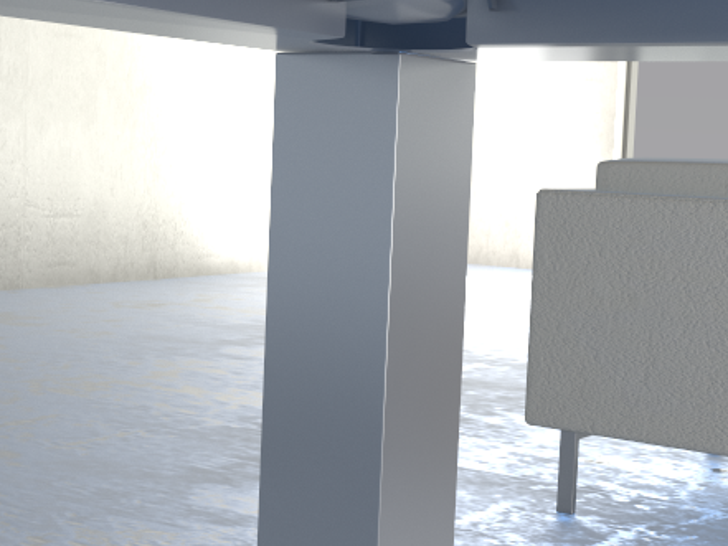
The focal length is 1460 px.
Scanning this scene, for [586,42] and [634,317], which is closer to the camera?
[586,42]

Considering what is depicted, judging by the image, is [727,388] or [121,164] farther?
[121,164]

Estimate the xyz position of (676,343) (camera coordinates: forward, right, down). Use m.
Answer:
(2.55, 0.54, 0.12)

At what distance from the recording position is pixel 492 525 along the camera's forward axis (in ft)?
8.51

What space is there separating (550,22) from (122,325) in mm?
4396

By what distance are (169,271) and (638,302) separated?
15.1 ft

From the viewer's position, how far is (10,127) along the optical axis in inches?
239

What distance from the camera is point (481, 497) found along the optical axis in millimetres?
2803

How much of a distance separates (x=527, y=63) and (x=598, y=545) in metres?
6.22

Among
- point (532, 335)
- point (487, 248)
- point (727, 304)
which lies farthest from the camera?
point (487, 248)

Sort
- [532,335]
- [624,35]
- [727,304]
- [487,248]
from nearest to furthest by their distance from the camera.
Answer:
[624,35] < [727,304] < [532,335] < [487,248]

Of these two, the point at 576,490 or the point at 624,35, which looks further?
the point at 576,490

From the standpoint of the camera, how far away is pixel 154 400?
145 inches

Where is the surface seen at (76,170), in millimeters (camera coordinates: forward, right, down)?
(6420, -1267, -451)

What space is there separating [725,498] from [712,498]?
28 millimetres

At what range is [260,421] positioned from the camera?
347 centimetres

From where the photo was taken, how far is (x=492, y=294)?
6.89 meters

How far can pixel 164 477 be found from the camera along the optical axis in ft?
9.33

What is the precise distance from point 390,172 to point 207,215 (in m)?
6.27

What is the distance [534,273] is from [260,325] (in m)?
2.70

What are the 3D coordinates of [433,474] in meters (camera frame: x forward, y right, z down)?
(1.03, 0.05, 0.14)

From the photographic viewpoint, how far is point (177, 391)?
12.6ft

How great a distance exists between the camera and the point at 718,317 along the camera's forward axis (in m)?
2.51
